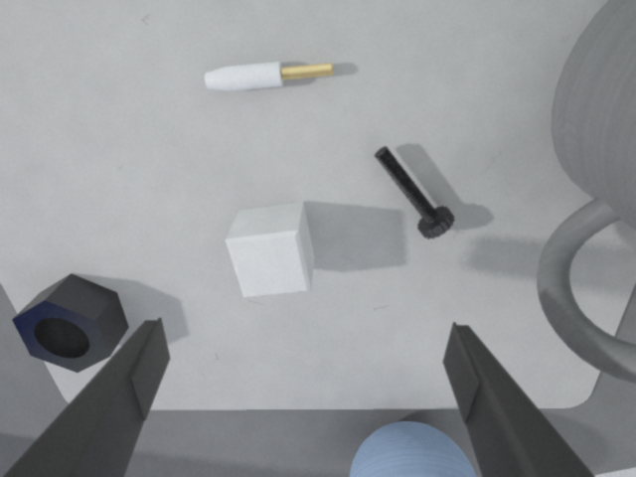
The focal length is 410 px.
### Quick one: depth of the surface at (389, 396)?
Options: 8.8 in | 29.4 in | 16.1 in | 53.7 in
8.8 in

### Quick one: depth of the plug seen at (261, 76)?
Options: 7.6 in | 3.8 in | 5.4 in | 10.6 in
5.4 in

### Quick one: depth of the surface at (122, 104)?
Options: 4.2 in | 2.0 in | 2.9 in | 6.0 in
6.0 in

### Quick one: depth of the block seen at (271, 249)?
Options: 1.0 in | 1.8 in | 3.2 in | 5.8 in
5.8 in

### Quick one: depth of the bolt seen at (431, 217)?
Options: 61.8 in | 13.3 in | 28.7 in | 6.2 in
6.2 in

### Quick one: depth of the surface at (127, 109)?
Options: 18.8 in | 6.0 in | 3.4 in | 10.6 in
6.0 in

